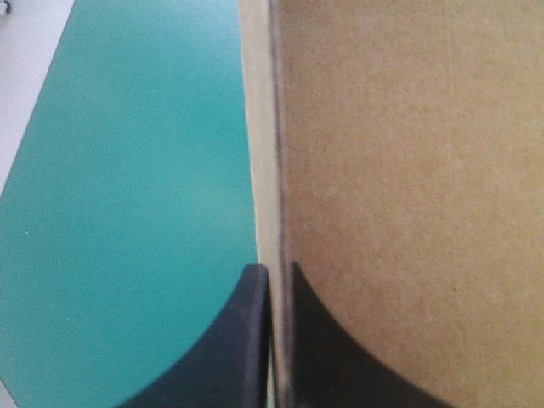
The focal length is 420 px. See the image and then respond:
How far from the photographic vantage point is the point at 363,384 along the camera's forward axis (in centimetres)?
6.3

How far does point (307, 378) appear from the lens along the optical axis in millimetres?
65

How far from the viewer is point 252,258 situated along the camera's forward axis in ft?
1.07

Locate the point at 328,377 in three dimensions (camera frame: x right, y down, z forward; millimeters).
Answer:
(9, 30, 65)

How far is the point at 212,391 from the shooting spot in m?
0.06

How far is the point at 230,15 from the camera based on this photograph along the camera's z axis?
323 mm

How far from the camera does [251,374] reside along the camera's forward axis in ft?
0.22

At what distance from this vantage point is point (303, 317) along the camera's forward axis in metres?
0.09

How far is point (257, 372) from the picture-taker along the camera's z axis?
69mm

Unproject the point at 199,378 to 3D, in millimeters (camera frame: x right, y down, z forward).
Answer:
(-11, 31, 66)

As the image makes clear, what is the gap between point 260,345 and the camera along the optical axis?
0.267ft
